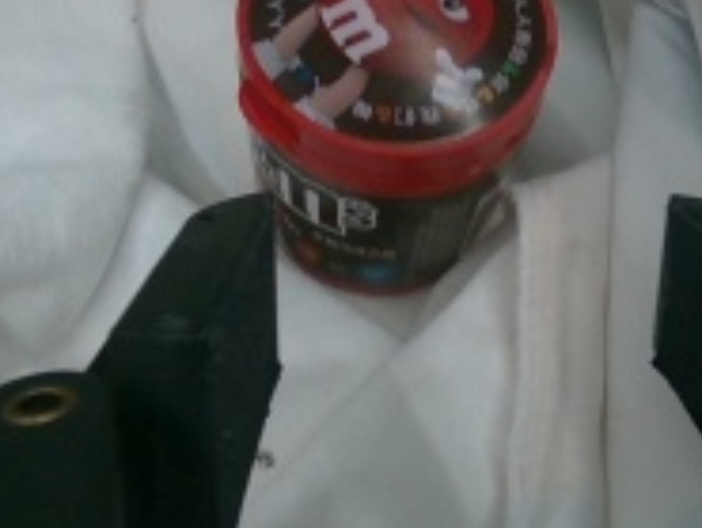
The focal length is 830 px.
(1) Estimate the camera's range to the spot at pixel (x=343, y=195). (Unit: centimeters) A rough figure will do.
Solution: 16 centimeters.
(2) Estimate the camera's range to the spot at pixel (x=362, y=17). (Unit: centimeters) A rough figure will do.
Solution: 16 centimeters.
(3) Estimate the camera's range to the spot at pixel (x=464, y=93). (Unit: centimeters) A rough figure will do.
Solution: 15 centimeters.
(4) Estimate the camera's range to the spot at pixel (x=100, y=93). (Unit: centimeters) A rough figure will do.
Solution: 21 centimeters.
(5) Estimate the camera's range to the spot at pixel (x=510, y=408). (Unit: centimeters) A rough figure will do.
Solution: 16 centimeters.
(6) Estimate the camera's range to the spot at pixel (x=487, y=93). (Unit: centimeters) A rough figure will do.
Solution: 15 centimeters.
